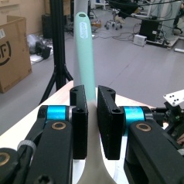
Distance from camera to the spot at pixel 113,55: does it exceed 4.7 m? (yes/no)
No
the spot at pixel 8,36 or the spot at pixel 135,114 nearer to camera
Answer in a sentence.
That's the spot at pixel 135,114.
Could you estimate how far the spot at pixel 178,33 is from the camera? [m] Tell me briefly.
Maybe 3.64 m.
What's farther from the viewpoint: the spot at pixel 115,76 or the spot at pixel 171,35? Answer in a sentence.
The farther one is the spot at pixel 171,35.
